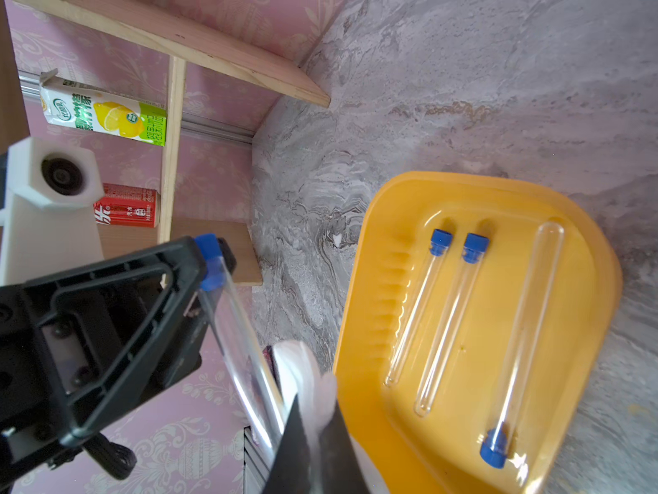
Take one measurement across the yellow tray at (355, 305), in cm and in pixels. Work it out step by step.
Real size: about 17.3 cm
Edge pixels: (343, 317), (592, 369)
Size in the image = sqrt((592 - 343)^2 + (369 - 317)^2) = 254 px
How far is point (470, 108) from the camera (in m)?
0.238
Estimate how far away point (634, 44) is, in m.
0.157
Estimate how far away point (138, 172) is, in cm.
66.4
